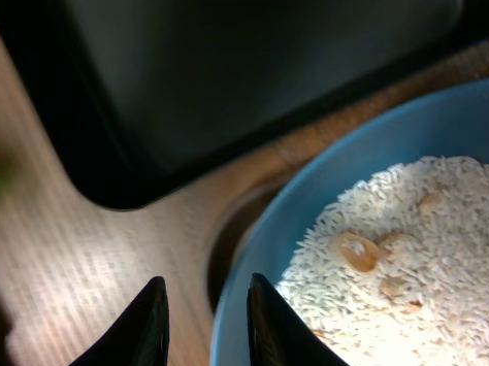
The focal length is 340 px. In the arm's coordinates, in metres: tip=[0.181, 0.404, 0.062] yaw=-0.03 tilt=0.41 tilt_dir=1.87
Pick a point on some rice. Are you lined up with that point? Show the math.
Rice: at (420, 255)
Where the gripper would land: (220, 249)
Gap right in the picture ≈ 0.087 m
Gap up in the picture ≈ 0.003 m
Picture right, in the arm's axes = (cos(yaw), sin(yaw)) = (cos(-0.03), sin(-0.03)) = (1.000, -0.030)
Picture up, in the arm's axes = (-sin(yaw), cos(yaw)) = (0.030, 1.000)
Move = gap right * picture right + gap up * picture up = 0.087 * (1.000, -0.030) + 0.003 * (0.030, 1.000) = (0.087, 0.000) m
Goal = tip + move = (0.181, 0.404) + (0.087, 0.000) = (0.268, 0.404) m
Distance to move = sqrt(0.087^2 + 0.000^2) = 0.087 m
Lined up (within 0.02 m)? 0.087 >= 0.02, so no
